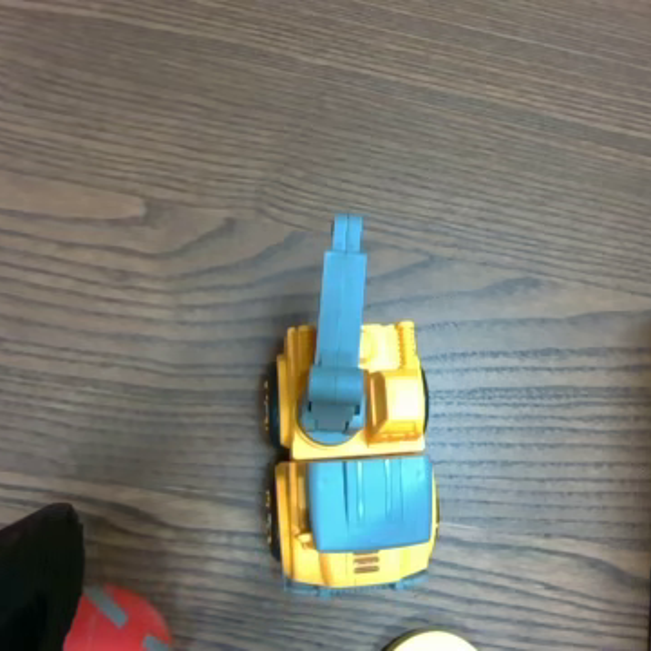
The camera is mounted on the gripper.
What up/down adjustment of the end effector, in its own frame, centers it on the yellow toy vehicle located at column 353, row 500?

Shift 5.6 centimeters down.

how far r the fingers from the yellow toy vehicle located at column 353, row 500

9.0 centimeters from the fingertips.

